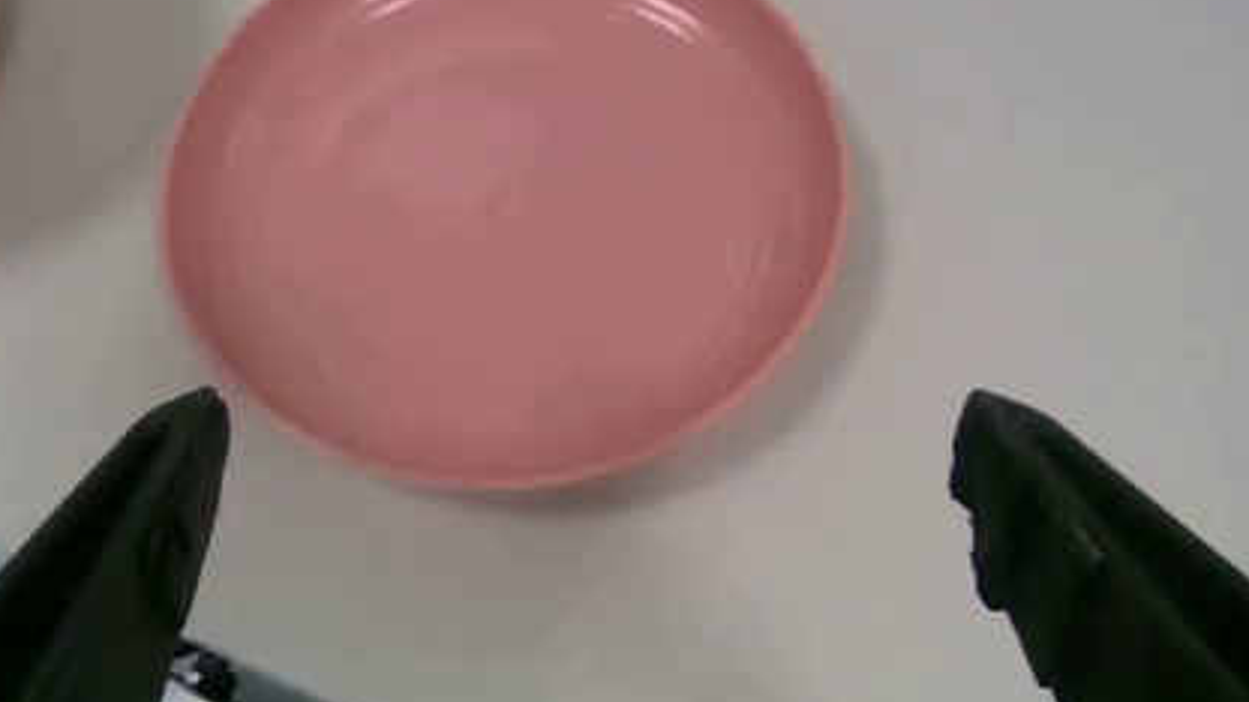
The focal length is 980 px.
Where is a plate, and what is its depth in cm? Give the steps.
Position in the image: (508, 190)
Edges: (163, 199), (845, 199)
Size in pixels = 845 - 163 = 682 px
True size ≈ 16.7 cm
Distance = focal length · true size / size in pixels = 980 · 16.7 / 682 = 24.0 cm
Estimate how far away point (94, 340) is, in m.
0.252
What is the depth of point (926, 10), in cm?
26.8
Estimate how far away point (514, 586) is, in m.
0.219
